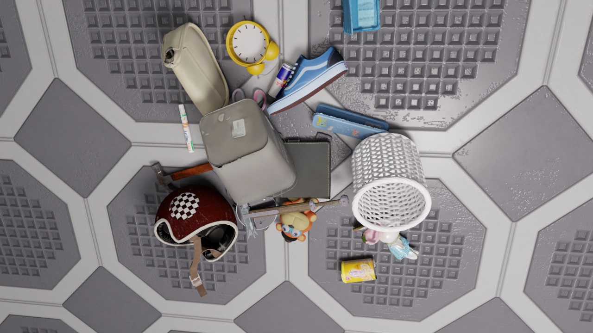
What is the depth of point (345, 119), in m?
1.113
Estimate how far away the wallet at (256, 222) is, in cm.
131.6
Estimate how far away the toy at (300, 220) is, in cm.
126.7
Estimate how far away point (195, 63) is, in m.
1.034
